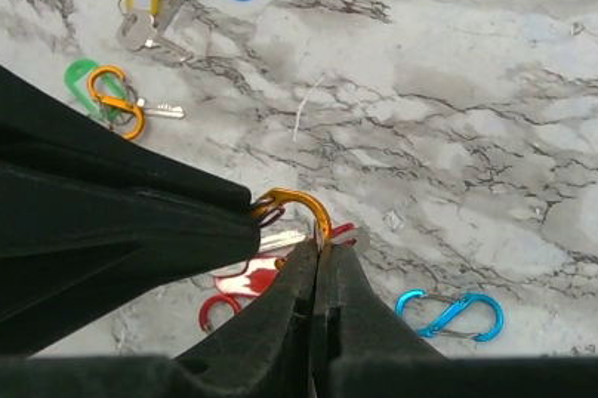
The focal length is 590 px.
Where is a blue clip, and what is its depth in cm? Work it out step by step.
Location: (456, 304)
Endpoints: (448, 335), (450, 298)
Size in pixels = √((450 - 448)² + (335 - 298)²) = 37 px
True size ≈ 1.8 cm
Distance from the camera = focal length × true size / size in pixels = 590 × 1.8 / 37 = 28.7 cm
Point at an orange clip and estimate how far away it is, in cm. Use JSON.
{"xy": [98, 96], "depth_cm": 34.2}
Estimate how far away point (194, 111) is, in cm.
33.9
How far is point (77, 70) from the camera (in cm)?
35.9
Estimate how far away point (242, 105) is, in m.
0.336
